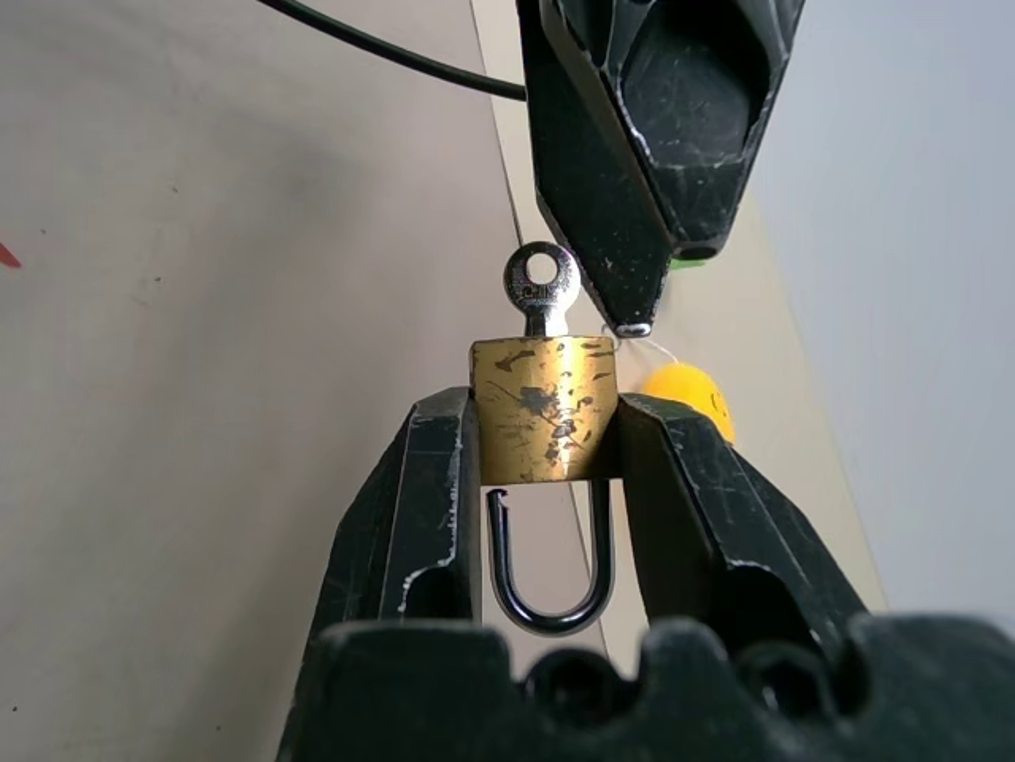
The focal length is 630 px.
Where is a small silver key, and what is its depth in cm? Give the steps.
Pixel: (544, 302)
Edge pixels: (542, 242), (542, 335)
Size in pixels = 335 - 242 = 93 px
Actual size ~ 1.6 cm
Distance = focal length * actual size / size in pixels = 630 * 1.6 / 93 = 10.8 cm
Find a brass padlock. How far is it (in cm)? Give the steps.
Pixel: (544, 384)
Edge pixels: (472, 367), (614, 357)
Size in pixels = sqrt((614 - 472)**2 + (367 - 357)**2) = 142 px
Actual size ~ 2.4 cm
Distance = focal length * actual size / size in pixels = 630 * 2.4 / 142 = 10.6 cm
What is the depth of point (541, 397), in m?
0.102
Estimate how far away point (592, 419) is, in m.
0.103
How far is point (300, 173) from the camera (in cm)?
21.4
